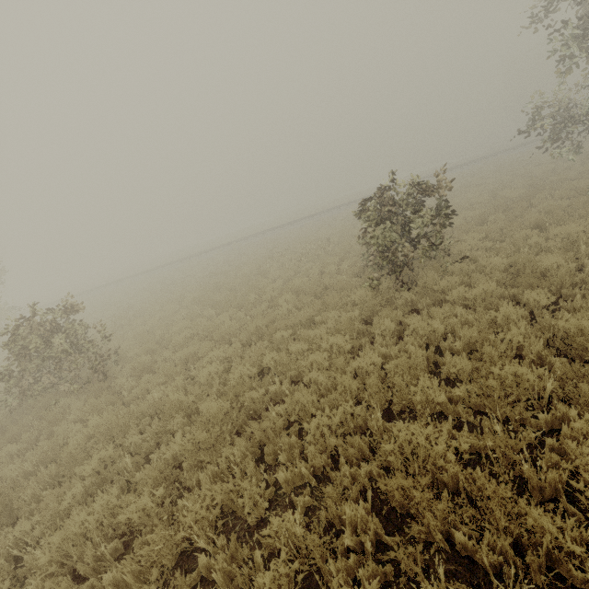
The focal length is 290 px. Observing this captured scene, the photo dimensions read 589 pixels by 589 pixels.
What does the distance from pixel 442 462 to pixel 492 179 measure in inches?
948

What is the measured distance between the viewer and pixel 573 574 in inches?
98.3

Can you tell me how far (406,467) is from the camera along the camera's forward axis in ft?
13.0

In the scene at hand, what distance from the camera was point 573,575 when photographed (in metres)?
2.51

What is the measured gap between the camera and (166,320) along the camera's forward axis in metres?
13.2

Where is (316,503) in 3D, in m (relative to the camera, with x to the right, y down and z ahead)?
(0.28, 2.73, 3.84)

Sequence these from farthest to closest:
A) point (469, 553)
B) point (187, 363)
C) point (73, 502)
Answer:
point (187, 363), point (73, 502), point (469, 553)

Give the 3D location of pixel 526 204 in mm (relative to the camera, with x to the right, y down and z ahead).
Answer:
(9869, -3811, 12508)

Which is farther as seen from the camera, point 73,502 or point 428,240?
point 428,240

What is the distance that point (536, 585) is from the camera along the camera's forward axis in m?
2.61

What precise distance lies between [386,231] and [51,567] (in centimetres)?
876

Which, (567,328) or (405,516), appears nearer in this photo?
(405,516)

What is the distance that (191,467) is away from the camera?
193 inches

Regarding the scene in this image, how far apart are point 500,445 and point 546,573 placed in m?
1.27

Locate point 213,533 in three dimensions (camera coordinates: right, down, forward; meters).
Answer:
(-1.05, 3.10, 3.83)

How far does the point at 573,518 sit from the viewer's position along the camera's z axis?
266 cm

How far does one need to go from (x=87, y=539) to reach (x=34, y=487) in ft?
6.14

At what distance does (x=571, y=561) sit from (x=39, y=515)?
709cm

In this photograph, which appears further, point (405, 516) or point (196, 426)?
point (196, 426)

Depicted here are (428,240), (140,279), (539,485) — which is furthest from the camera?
(140,279)

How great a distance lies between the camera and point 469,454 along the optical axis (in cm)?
386

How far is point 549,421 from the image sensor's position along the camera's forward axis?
12.5ft

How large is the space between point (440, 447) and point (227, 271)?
1738 centimetres
